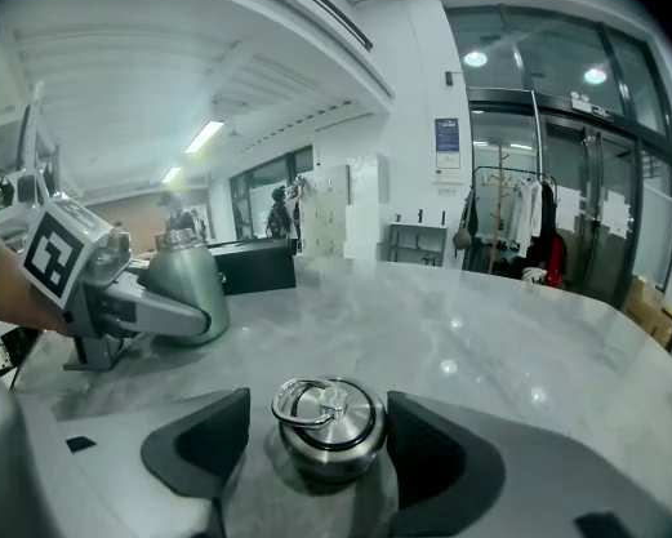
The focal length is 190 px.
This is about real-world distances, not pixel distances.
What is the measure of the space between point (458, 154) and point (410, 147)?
2.015 ft

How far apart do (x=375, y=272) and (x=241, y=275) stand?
0.254 meters

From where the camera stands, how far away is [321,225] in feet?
9.850

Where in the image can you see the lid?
[326, 418]

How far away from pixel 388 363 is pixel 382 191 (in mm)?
2742

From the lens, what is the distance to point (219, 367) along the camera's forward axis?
5.22 inches

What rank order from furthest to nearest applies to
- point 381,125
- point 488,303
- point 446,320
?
point 381,125, point 488,303, point 446,320

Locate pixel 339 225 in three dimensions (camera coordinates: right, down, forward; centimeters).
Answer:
(6.0, -63.4, 283.5)

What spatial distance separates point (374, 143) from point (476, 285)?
2.995 m

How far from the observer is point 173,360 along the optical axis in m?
0.132

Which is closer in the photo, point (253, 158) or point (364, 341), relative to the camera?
point (364, 341)

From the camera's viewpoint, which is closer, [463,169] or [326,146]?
[463,169]

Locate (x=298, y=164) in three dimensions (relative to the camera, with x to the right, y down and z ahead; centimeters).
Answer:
(-71.7, -214.7, 377.5)

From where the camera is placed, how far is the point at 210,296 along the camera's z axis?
6.65 inches

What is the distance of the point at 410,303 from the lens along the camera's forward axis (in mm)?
254

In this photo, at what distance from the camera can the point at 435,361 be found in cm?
14.5

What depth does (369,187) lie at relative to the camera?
2528mm

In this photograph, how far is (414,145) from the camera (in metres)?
2.379
